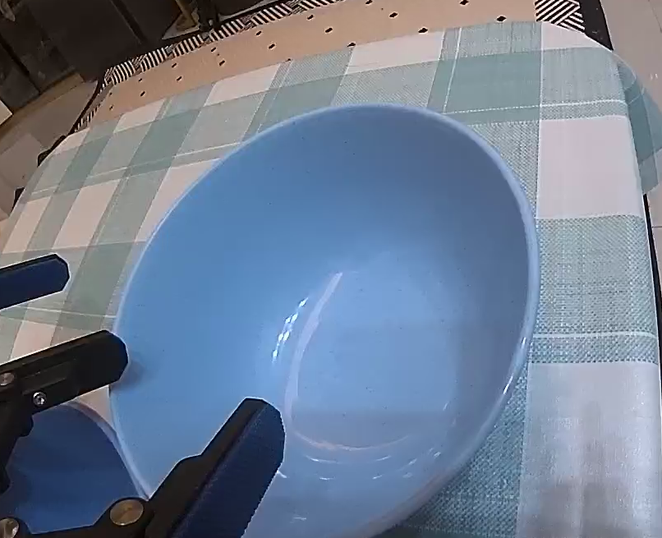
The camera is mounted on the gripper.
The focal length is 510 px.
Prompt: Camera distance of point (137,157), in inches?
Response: approximately 17.9 in

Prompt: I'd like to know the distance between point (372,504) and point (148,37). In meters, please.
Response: approximately 2.206 m

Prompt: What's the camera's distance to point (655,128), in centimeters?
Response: approximately 29.5 cm

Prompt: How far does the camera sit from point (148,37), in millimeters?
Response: approximately 1906 mm

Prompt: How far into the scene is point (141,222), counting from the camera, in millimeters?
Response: approximately 391 mm

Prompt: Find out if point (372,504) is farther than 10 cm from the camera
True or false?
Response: true

